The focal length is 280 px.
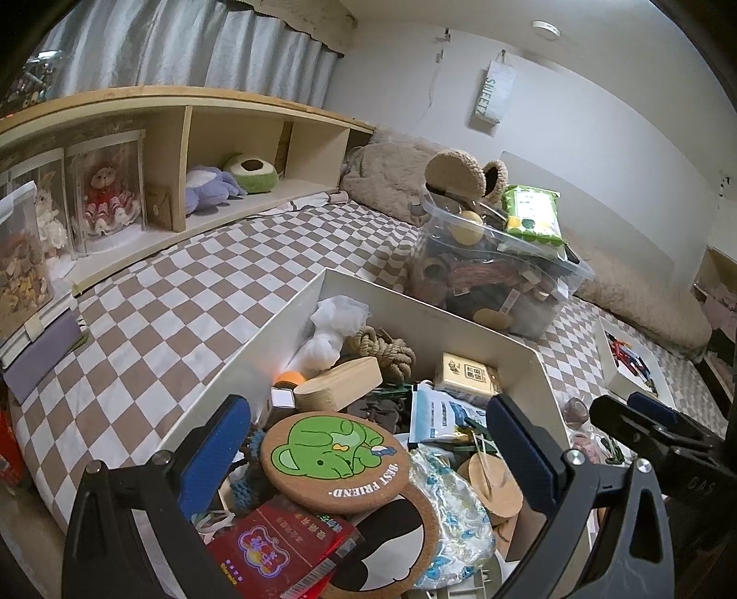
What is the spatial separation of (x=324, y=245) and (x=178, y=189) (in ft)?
1.127

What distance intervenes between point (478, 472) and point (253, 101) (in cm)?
70.6

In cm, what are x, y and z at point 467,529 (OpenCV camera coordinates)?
(6.4, 13.4, 13.2)

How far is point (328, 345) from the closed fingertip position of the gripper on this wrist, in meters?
0.138

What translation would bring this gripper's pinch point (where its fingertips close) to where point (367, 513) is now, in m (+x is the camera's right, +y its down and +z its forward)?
(0.001, 0.083, 0.009)

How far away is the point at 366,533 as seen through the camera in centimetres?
12.9

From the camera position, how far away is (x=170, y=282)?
356 millimetres

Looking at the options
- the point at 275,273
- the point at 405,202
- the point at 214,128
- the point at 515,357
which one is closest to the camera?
the point at 515,357

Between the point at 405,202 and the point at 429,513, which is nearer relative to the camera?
the point at 429,513

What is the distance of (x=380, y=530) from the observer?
12.9 centimetres

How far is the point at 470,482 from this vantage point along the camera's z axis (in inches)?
6.81

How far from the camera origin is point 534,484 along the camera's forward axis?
6.4 centimetres

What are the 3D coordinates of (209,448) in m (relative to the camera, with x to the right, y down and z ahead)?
(-0.050, 0.042, 0.074)

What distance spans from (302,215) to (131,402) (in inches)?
25.09

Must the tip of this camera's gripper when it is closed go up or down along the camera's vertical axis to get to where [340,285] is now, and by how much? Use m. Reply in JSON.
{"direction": "up", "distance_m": 0.067}

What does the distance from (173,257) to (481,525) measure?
544 mm

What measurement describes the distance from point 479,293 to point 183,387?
49.7 centimetres

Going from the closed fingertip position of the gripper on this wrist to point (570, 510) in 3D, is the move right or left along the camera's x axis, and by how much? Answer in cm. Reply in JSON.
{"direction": "right", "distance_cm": 5.1}

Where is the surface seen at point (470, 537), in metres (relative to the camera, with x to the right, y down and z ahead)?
(0.065, 0.136, 0.125)

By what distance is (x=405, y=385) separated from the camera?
292mm

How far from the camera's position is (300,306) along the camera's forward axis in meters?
0.251

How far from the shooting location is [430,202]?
444 millimetres

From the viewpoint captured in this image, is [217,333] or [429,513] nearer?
[429,513]

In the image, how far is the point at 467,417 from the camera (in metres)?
0.242

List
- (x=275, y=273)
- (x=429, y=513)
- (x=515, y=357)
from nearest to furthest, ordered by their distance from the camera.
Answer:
1. (x=429, y=513)
2. (x=515, y=357)
3. (x=275, y=273)

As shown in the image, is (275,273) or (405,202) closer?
(275,273)

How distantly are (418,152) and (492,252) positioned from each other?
27.92 inches
